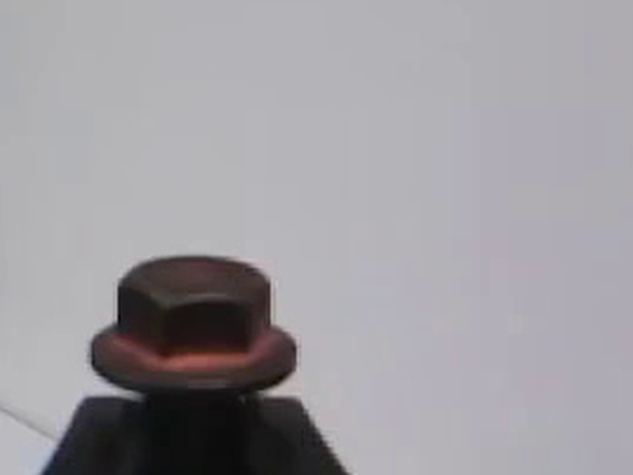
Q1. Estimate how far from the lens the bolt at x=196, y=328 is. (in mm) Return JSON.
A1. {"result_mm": 108}

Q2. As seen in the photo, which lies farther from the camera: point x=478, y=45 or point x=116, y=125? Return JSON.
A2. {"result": "point x=116, y=125"}

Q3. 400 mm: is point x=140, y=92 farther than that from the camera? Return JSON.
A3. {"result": true}

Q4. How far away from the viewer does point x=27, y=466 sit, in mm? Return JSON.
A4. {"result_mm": 753}

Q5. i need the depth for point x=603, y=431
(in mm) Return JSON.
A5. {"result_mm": 661}

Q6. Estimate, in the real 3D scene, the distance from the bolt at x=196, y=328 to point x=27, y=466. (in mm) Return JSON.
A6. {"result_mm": 683}

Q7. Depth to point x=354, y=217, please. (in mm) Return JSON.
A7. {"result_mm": 698}

